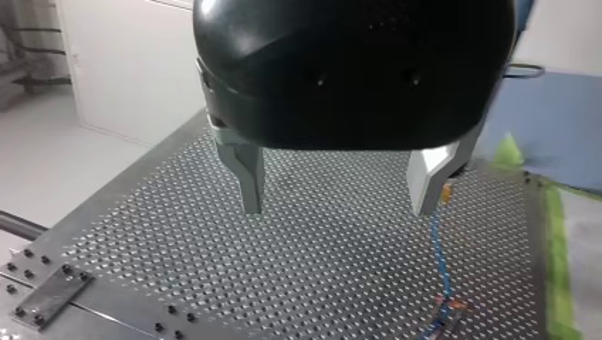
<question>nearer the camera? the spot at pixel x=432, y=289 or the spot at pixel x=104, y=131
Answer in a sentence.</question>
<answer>The spot at pixel x=432, y=289 and the spot at pixel x=104, y=131 differ in depth, and the closer of them is the spot at pixel x=432, y=289.</answer>
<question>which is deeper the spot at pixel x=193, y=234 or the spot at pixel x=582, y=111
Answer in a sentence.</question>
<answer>Measured from the camera, the farther of the spot at pixel x=193, y=234 and the spot at pixel x=582, y=111 is the spot at pixel x=582, y=111.</answer>
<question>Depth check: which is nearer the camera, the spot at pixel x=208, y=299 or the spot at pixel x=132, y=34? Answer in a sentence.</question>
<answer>When the spot at pixel x=208, y=299 and the spot at pixel x=132, y=34 are compared by distance to the camera, the closer is the spot at pixel x=208, y=299.</answer>
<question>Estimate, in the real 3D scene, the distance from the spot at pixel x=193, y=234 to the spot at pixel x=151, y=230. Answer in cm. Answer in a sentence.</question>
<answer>The spot at pixel x=193, y=234 and the spot at pixel x=151, y=230 sit about 7.0 cm from each other.</answer>
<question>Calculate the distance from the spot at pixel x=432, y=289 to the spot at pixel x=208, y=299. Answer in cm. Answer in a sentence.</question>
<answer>Going straight from the spot at pixel x=432, y=289 to the spot at pixel x=208, y=299 covers 35.3 cm.</answer>
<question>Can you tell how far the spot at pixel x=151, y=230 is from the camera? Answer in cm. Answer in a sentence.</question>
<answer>The spot at pixel x=151, y=230 sits 71.8 cm from the camera.</answer>
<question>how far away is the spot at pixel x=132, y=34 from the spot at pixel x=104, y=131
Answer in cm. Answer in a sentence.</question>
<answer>The straight-line distance between the spot at pixel x=104, y=131 and the spot at pixel x=132, y=34 is 57.5 cm.</answer>
